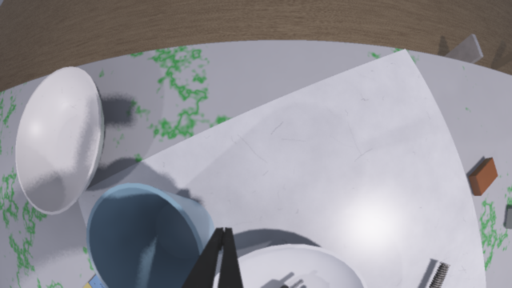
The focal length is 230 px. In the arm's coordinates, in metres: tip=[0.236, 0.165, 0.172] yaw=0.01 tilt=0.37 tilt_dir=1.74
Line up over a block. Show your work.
Block: pixel (483, 177)
Where the gripper would land: (239, 214)
Error right in the picture ~ 0.300 m
Error up in the picture ~ 0.014 m
Picture right, in the arm's axes = (cos(yaw), sin(yaw)) = (cos(0.01), sin(0.01)) = (1.000, 0.010)
Picture up, in the arm's axes = (-sin(yaw), cos(yaw)) = (-0.010, 1.000)
Move = error right * picture right + error up * picture up = 0.300 * (1.000, 0.010) + 0.014 * (-0.010, 1.000) = (0.300, 0.017) m
New position = tip + move = (0.236, 0.165) + (0.300, 0.017) = (0.536, 0.182) m
Length of the move = sqrt(0.300**2 + 0.017**2) = 0.300 m
Lined up before moving (within 0.02 m)? 0.300 >= 0.02, so no
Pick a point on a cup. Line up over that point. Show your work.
Cup: pixel (146, 237)
Where the gripper would land: (239, 214)
Error right in the picture ~ -0.087 m
Error up in the picture ~ -0.023 m
Picture right, in the arm's axes = (cos(yaw), sin(yaw)) = (cos(0.01), sin(0.01)) = (1.000, 0.010)
Picture up, in the arm's axes = (-sin(yaw), cos(yaw)) = (-0.010, 1.000)
Move = error right * picture right + error up * picture up = -0.087 * (1.000, 0.010) + (-0.023) * (-0.010, 1.000) = (-0.087, -0.024) m
New position = tip + move = (0.236, 0.165) + (-0.087, -0.024) = (0.149, 0.141) m
Length of the move = sqrt((-0.087)**2 + (-0.024)**2) = 0.090 m
Lined up before moving (within 0.02 m)? 0.090 >= 0.02, so no
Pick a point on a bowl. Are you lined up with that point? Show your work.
Bowl: pixel (60, 140)
Where the gripper would land: (239, 214)
Error right in the picture ~ -0.238 m
Error up in the picture ~ 0.078 m
Picture right, in the arm's axes = (cos(yaw), sin(yaw)) = (cos(0.01), sin(0.01)) = (1.000, 0.010)
Picture up, in the arm's axes = (-sin(yaw), cos(yaw)) = (-0.010, 1.000)
Move = error right * picture right + error up * picture up = -0.238 * (1.000, 0.010) + 0.078 * (-0.010, 1.000) = (-0.239, 0.076) m
New position = tip + move = (0.236, 0.165) + (-0.239, 0.076) = (-0.003, 0.241) m
Length of the move = sqrt((-0.239)**2 + 0.076**2) = 0.251 m
Lined up (within 0.02 m)? 0.251 >= 0.02, so no
